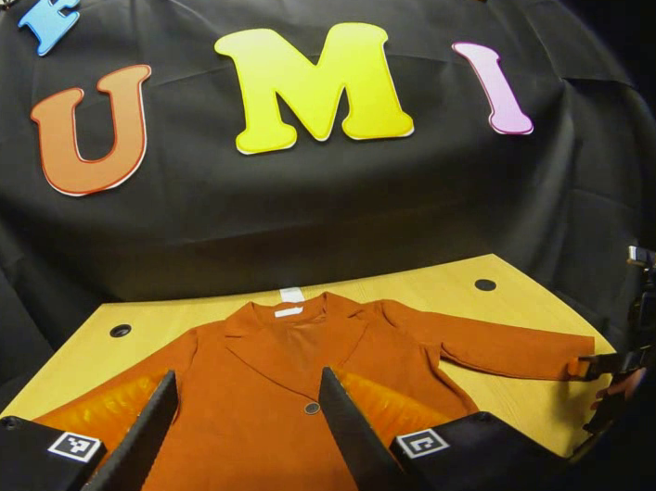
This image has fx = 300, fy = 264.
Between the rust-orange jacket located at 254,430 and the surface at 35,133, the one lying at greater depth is the surface at 35,133.
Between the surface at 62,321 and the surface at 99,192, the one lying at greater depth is the surface at 62,321.
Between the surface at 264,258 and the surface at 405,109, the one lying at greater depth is the surface at 264,258.
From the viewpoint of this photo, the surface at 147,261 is 568 mm away.
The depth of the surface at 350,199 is 572 mm.
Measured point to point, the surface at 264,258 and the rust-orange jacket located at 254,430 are 404 mm apart.
